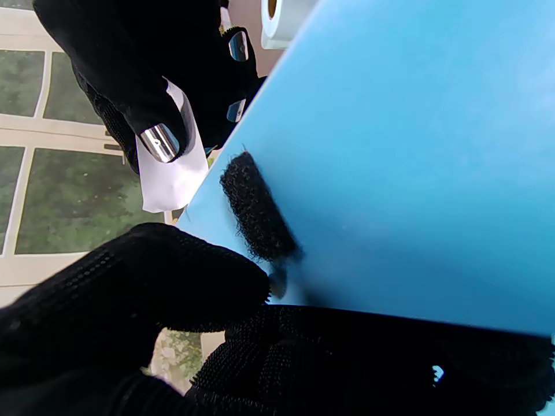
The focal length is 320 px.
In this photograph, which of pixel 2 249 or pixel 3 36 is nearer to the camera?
pixel 2 249

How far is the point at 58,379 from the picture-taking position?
0.175 feet

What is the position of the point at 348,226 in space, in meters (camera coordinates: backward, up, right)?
(-0.069, -0.004, 0.016)

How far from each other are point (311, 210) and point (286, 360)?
0.036 meters

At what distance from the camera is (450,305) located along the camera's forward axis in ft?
0.200

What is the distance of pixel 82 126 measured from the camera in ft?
1.985

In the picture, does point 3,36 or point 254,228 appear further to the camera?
point 3,36

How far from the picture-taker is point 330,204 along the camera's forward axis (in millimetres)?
70

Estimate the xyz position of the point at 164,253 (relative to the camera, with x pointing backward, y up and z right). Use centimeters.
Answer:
(-6.9, -1.0, -2.5)

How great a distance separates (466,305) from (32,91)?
2.553ft

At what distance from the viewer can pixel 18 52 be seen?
2.153 feet

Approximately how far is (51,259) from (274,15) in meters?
0.447

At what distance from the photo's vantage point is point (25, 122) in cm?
56.5

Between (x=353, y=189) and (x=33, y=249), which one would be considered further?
(x=33, y=249)

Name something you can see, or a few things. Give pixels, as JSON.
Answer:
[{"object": "label", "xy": [171, 164]}]

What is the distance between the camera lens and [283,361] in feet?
0.241

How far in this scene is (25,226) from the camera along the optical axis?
17.95 inches

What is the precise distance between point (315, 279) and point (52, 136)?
0.649 metres
